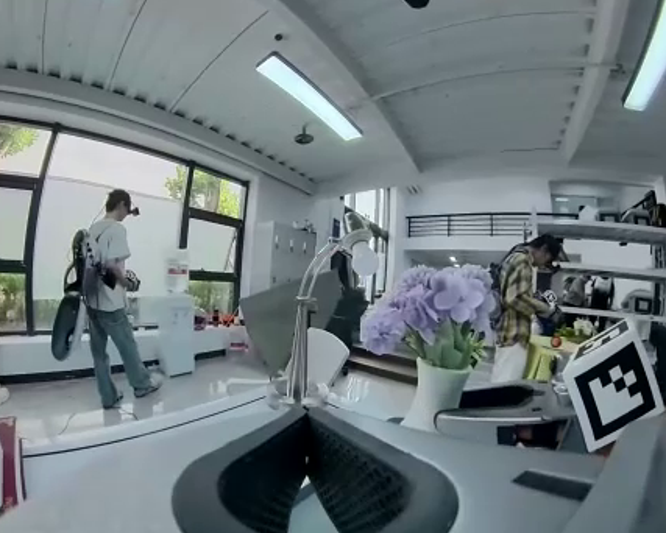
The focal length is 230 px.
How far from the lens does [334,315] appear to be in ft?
10.149

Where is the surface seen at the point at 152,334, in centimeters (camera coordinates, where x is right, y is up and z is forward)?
(-195.6, -70.7, 204.4)

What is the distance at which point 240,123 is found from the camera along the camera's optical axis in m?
2.484

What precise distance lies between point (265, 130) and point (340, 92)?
3.527ft

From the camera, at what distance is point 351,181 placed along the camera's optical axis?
383.6 centimetres

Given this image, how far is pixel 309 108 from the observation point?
183.0 centimetres

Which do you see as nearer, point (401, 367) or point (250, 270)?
point (401, 367)

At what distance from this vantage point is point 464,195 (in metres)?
5.604

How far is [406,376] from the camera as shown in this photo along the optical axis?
251.1cm

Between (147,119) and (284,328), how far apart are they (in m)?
2.833

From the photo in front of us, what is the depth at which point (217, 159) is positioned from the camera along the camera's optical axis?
274.6 cm

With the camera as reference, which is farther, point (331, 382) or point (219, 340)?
point (219, 340)

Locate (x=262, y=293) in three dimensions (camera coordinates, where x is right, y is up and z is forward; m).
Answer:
(-0.816, -0.312, 2.642)

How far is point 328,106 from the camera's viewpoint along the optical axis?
5.948ft

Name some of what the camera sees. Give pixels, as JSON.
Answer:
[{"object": "windows", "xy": [153, 243]}]

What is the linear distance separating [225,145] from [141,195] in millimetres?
1216

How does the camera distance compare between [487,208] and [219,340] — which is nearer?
[219,340]

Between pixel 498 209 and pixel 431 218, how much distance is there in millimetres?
1680
